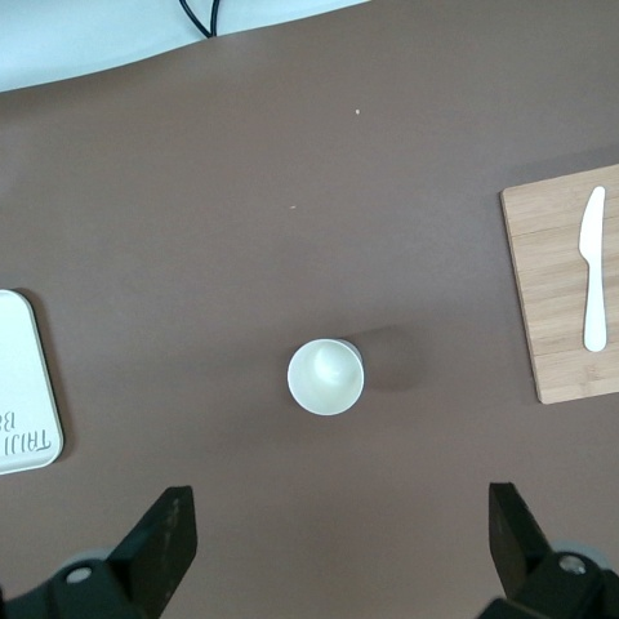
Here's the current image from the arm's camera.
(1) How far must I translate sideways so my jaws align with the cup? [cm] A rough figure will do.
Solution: Left by 4 cm.
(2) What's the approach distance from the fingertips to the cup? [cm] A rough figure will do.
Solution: Around 38 cm.
